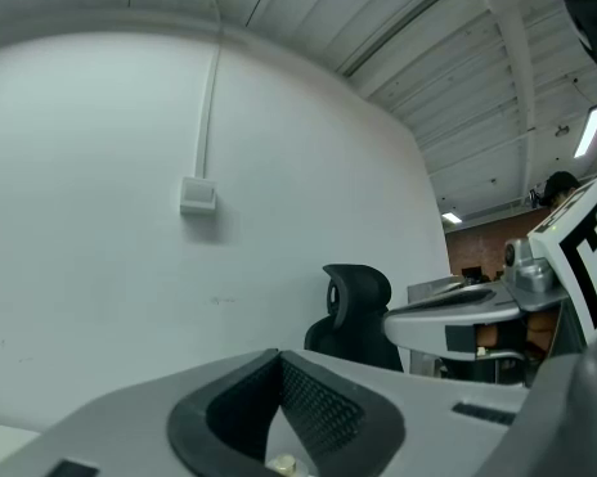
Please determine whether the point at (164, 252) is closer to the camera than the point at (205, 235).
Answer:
Yes.
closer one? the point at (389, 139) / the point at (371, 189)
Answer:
point at (371, 189)
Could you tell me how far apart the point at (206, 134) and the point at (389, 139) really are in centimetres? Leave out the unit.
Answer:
144.6
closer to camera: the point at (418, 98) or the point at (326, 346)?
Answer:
point at (326, 346)
